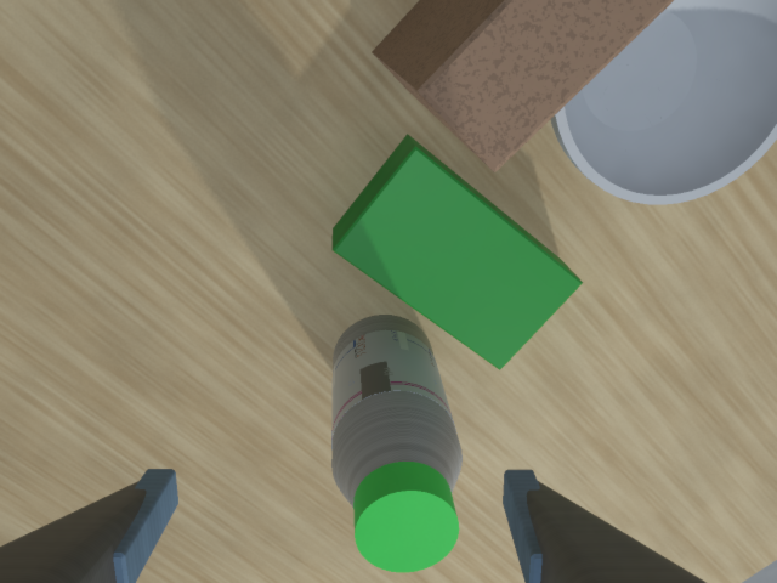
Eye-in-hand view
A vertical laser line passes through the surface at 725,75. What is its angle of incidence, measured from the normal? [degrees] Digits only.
46
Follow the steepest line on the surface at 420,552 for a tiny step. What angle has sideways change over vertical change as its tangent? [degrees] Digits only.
90
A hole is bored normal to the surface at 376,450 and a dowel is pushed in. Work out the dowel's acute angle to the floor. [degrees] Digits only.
23
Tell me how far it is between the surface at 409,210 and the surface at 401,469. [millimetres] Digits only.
88
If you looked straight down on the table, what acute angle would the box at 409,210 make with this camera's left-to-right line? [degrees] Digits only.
39
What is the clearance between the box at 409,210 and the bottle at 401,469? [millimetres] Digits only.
12
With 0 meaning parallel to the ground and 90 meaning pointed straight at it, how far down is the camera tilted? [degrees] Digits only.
67
